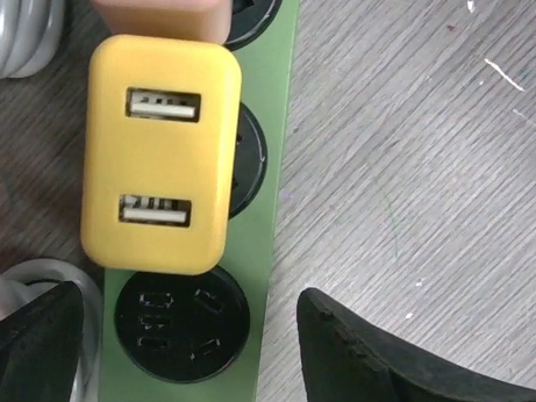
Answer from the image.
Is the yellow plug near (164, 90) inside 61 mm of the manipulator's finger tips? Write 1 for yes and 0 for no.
0

